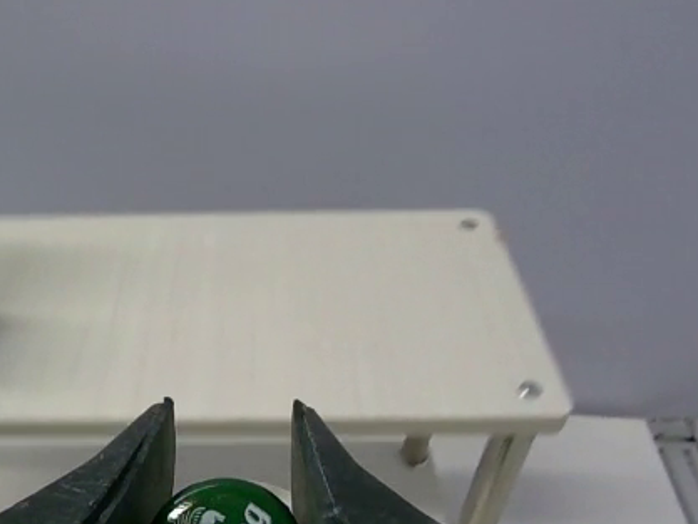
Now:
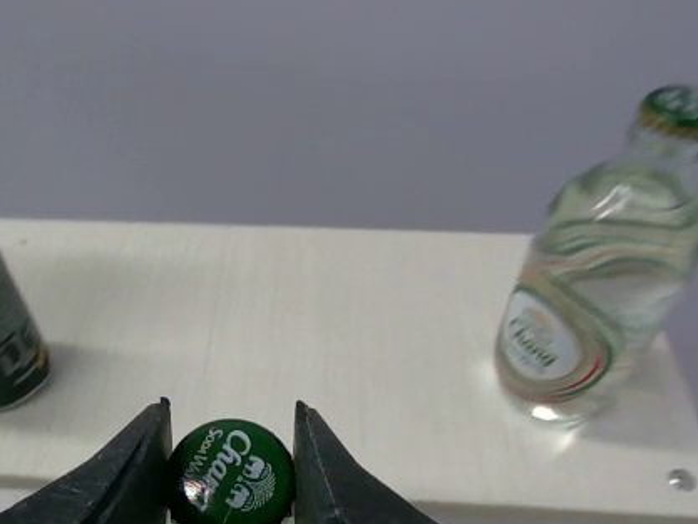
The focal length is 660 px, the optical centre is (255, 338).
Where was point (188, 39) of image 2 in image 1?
[100, 60]
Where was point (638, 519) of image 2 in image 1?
[493, 423]
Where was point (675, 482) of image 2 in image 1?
[525, 392]
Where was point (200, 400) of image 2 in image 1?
[107, 352]
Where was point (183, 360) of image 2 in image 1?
[91, 322]
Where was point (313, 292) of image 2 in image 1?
[212, 263]
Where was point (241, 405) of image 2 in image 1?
[145, 353]
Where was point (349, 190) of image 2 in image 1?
[256, 195]
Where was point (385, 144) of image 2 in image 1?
[284, 150]
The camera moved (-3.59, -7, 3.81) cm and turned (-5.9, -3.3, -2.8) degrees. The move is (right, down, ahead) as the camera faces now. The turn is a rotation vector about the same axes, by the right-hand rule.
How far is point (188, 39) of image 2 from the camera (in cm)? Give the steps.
Same point in image 1: (100, 60)
Lens distortion: small
Corrected for the turn = (100, 60) rotated by (5.9, 3.3, 2.8) degrees = (149, -27)
Parallax in y = -27 − 39 = -66 px
Pixels from centre = -27 − 338 = -365 px
Depth = (focal length × move down − pixels from centre × move ahead) ÷ parallax = (660 × (-7) − (-365) × 3.81) ÷ (-66) = (-4620 − (-1390.65)) ÷ (-66) = -3229.35 ÷ (-66) = 48.9 cm
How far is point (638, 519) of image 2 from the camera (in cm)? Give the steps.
Same point in image 1: (493, 423)
Lens distortion: small
Corrected for the turn = (493, 423) rotated by (5.9, 3.3, 2.8) degrees = (532, 368)
Parallax in y = 368 − 519 = -151 px
Pixels from centre = 368 − 338 = 30 px
Depth = (focal length × move down − pixels from centre × move ahead) ÷ parallax = (660 × (-7) − 30 × 3.81) ÷ (-151) = (-4620 − 114.3) ÷ (-151) = -4734.3 ÷ (-151) = 31.4 cm
